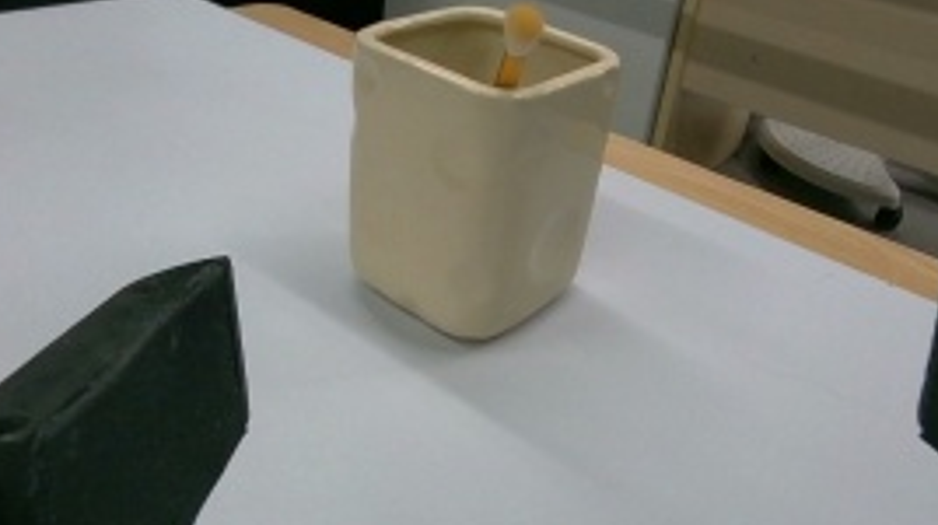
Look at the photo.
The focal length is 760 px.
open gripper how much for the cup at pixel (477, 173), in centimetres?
9.3 centimetres.
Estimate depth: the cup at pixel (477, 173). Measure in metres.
0.253 metres.
